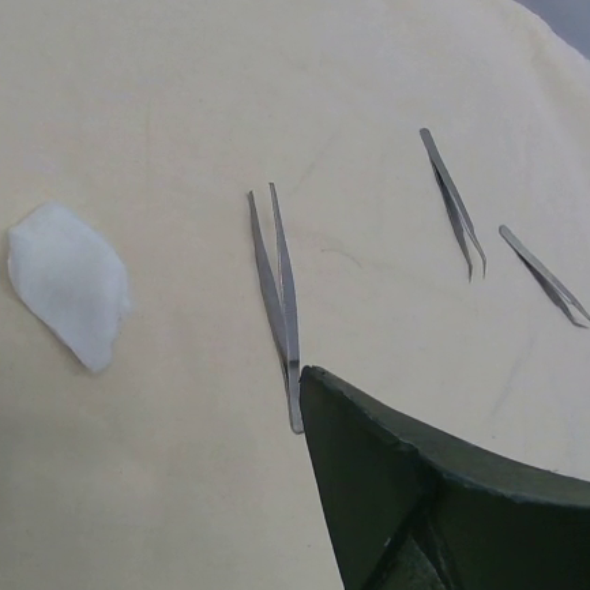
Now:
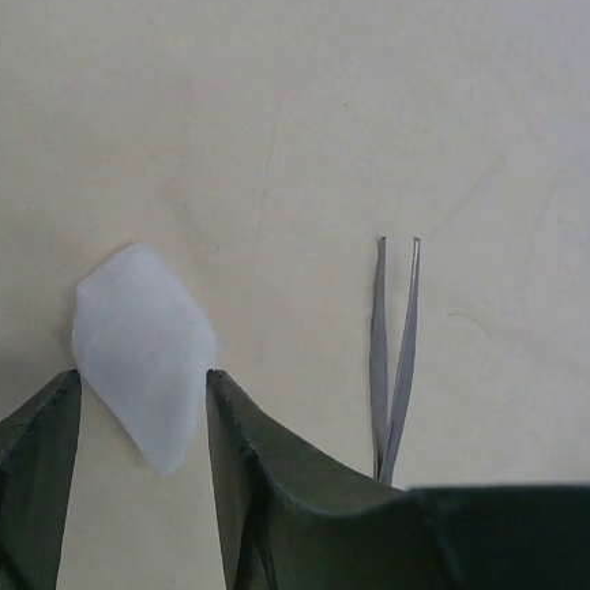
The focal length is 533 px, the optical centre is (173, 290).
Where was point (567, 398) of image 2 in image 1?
[443, 316]
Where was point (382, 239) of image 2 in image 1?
[249, 193]
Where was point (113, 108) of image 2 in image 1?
[22, 110]
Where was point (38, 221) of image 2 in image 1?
out of view
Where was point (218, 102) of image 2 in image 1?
[101, 104]
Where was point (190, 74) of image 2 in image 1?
[76, 86]
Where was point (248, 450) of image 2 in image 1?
on the gripper
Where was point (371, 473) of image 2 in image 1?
[281, 379]
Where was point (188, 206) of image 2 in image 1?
[89, 176]
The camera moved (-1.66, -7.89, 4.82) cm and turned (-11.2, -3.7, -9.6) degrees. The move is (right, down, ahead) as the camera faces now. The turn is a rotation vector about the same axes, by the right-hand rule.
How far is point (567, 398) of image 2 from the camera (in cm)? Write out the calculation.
Match in image 1: (443, 316)
Lens distortion: small
Corrected for the turn = (443, 316) rotated by (11.2, 3.7, 9.6) degrees = (488, 260)
Parallax in y = 260 - 398 = -138 px
Pixels from centre = 260 - 290 = -30 px
Depth = (focal length × move down - pixels from centre × move ahead) / parallax = (533 × (-7.89) - (-30) × 4.82) / (-138) = (-4205.37 - (-144.6)) / (-138) = -4060.77 / (-138) = 29.4 cm
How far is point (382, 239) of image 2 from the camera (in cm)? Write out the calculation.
Match in image 1: (249, 193)
Lens distortion: small
Corrected for the turn = (249, 193) rotated by (11.2, 3.7, 9.6) degrees = (315, 97)
Parallax in y = 97 - 239 = -142 px
Pixels from centre = 97 - 290 = -193 px
Depth = (focal length × move down - pixels from centre × move ahead) / parallax = (533 × (-7.89) - (-193) × 4.82) / (-142) = (-4205.37 - (-930.26)) / (-142) = -3275.11 / (-142) = 23.1 cm
